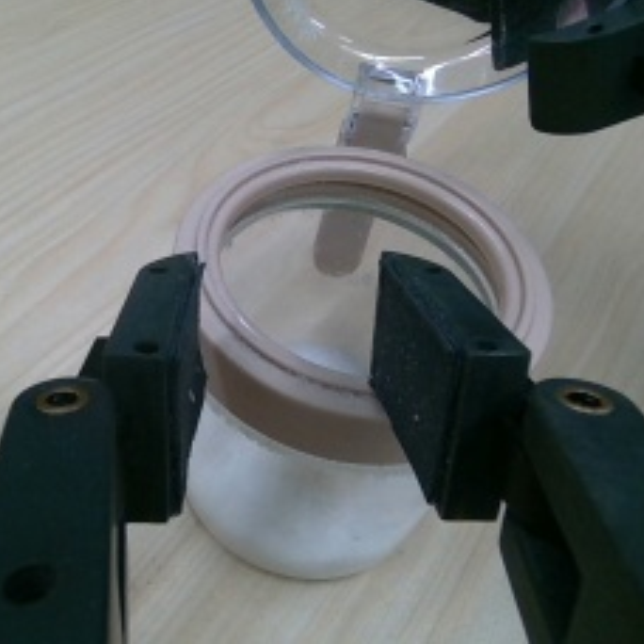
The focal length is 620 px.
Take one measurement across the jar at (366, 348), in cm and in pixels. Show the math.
Physical size ≈ 11.1 cm
Edge pixels: (356, 148), (378, 560)
Apparent size = sqrt((378 - 356)^2 + (560 - 148)^2) = 413 px
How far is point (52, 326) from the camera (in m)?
0.227
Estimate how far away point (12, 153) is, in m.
0.292
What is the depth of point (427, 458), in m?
0.084
